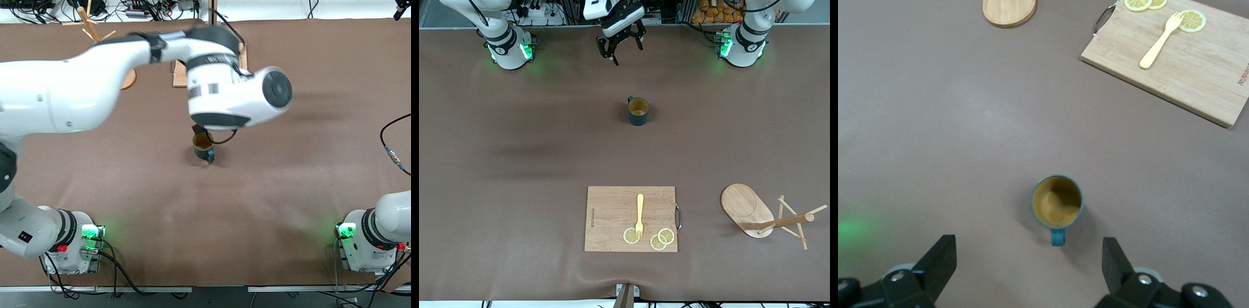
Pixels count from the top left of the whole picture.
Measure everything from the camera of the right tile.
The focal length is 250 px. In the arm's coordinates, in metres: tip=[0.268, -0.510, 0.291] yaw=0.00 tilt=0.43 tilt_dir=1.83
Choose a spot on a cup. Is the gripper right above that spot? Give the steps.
Cup: at (1057, 203)
Spot straight below the gripper: (1057, 244)
Offset right in the image ≈ -0.003 m
Offset up in the image ≈ 0.070 m
Image right, in the arm's axes = (cos(yaw), sin(yaw)) = (cos(0.00), sin(0.00)) = (1.000, 0.000)
Image up, in the arm's axes = (-sin(yaw), cos(yaw)) = (0.000, 1.000)
Move = offset right * image right + offset up * image up = -0.003 * (1.000, 0.000) + 0.070 * (0.000, 1.000) = (-0.003, 0.070) m
Goal = tip + move = (0.268, -0.510) + (-0.003, 0.070) = (0.265, -0.440) m
Distance to move = sqrt((-0.003)^2 + 0.070^2) = 0.070 m
Lined up (within 0.02 m)? 0.070 >= 0.02, so no
